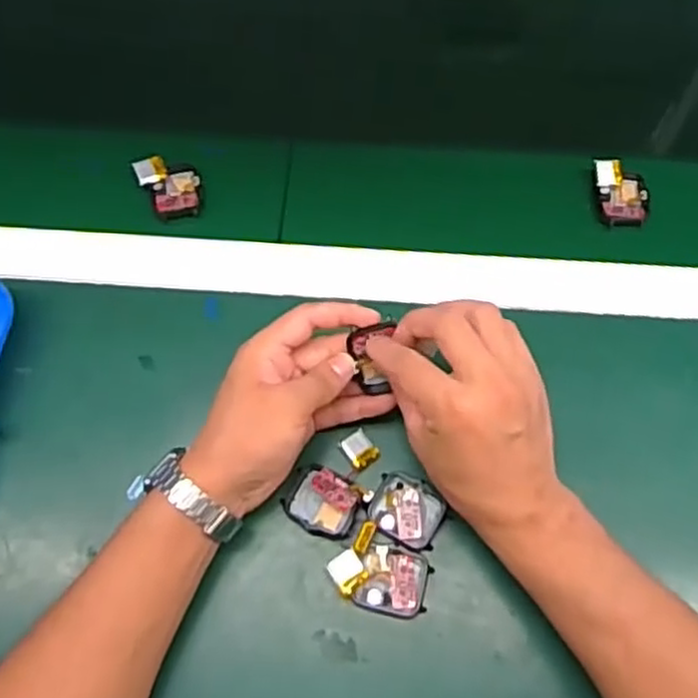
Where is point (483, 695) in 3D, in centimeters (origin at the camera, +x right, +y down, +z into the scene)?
(7.7, 19.8, 42.4)

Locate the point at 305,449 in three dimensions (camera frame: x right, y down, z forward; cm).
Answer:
(-2.7, 6.4, 47.0)

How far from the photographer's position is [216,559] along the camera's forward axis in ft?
1.47

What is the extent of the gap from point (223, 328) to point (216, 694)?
0.753ft

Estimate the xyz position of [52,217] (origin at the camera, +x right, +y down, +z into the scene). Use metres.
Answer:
(-0.279, -0.124, 0.697)

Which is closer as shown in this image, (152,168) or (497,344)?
(497,344)

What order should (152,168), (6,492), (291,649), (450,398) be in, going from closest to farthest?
(450,398) < (291,649) < (6,492) < (152,168)

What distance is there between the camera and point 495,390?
1.230ft

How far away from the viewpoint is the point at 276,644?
1.424 ft

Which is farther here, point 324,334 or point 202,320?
point 202,320

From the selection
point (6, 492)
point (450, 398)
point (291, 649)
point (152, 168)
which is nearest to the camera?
point (450, 398)

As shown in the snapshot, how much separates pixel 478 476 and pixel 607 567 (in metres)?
0.08

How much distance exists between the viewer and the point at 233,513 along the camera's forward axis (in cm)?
42.7

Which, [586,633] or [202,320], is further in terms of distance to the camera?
[202,320]

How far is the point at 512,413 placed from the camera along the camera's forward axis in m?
0.38

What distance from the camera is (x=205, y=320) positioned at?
1.700ft

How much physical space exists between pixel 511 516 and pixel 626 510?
114mm

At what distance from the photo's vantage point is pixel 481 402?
0.37 meters

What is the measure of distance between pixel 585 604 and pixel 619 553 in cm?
3.2

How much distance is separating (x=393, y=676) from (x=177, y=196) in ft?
1.17

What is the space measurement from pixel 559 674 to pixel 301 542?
16.8 cm

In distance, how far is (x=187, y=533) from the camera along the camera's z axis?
1.332 feet

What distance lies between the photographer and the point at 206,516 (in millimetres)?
409
